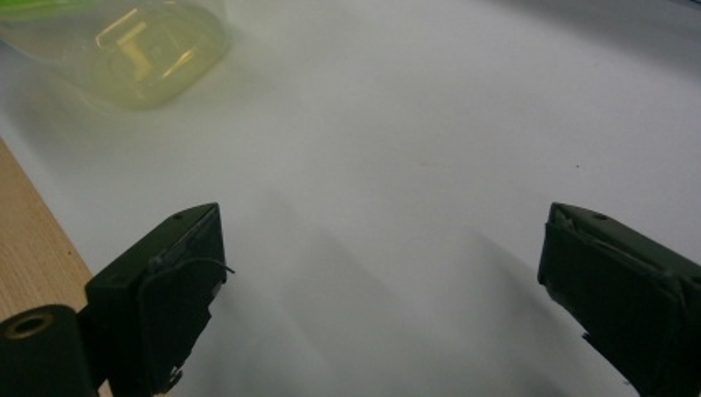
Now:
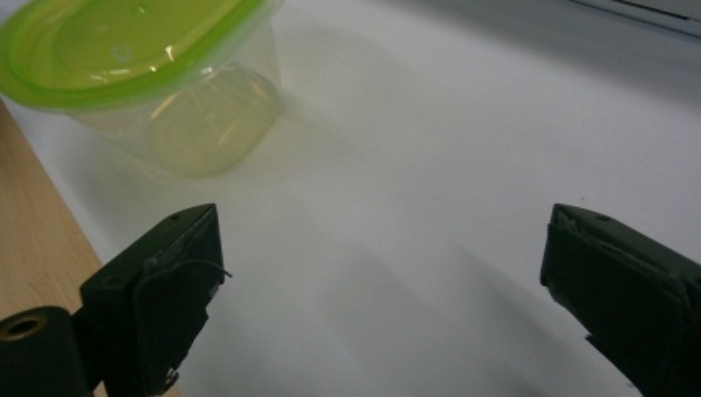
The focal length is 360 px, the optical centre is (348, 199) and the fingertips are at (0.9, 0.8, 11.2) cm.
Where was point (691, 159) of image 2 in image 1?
[690, 130]
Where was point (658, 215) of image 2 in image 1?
[656, 187]
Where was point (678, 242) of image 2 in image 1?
[679, 218]
